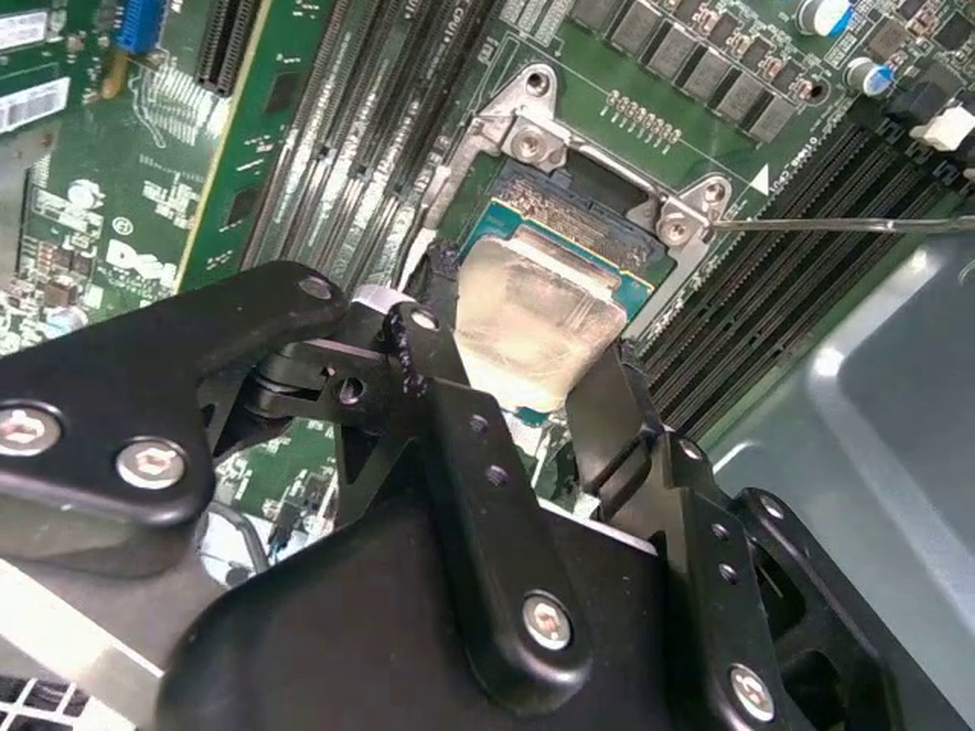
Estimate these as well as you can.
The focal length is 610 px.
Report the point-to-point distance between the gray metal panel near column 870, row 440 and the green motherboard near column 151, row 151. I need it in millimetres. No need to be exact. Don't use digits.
two hundred eight millimetres
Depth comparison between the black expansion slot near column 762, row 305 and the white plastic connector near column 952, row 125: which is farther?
the black expansion slot
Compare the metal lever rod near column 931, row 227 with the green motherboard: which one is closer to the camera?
the metal lever rod
